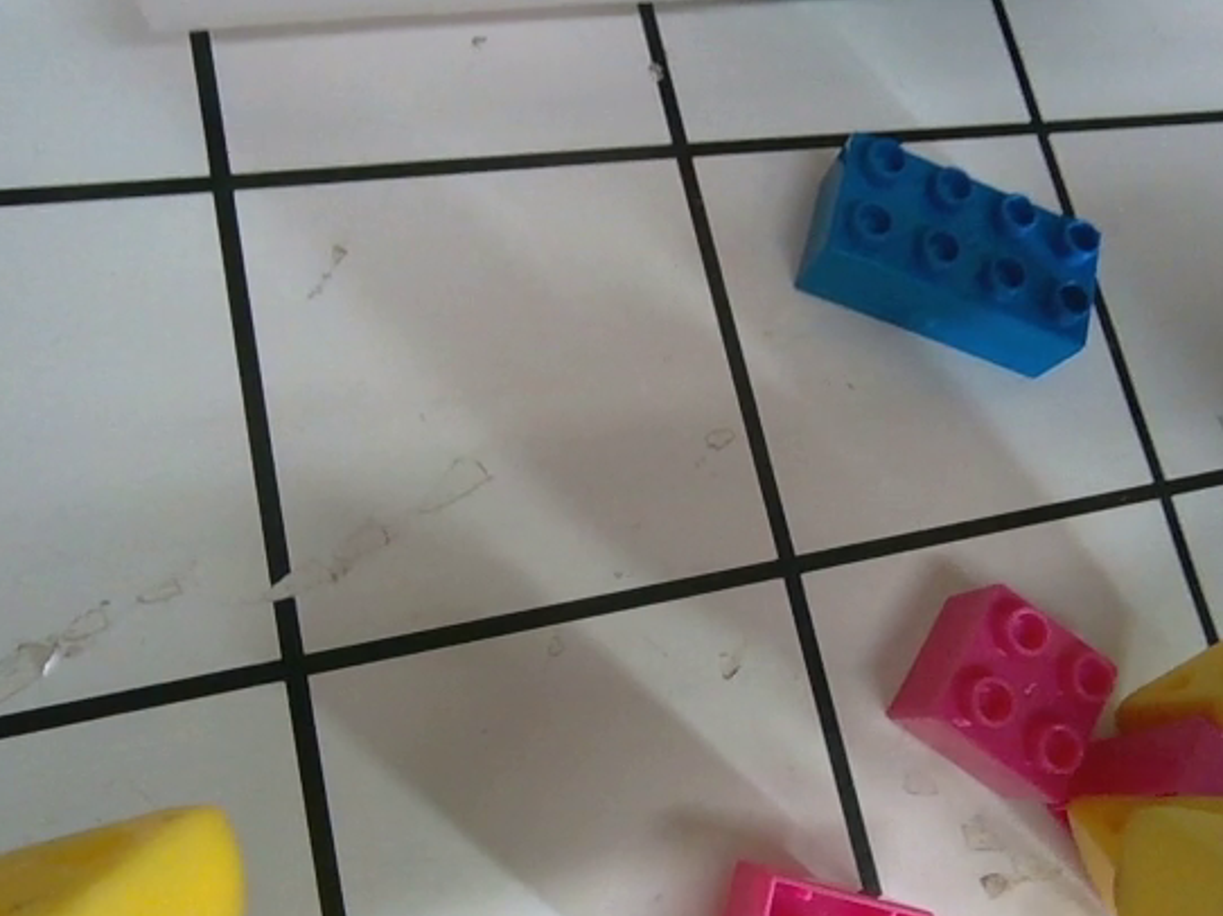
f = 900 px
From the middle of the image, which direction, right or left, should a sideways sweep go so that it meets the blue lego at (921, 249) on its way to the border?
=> right
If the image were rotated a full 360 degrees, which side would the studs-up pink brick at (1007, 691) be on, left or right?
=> right
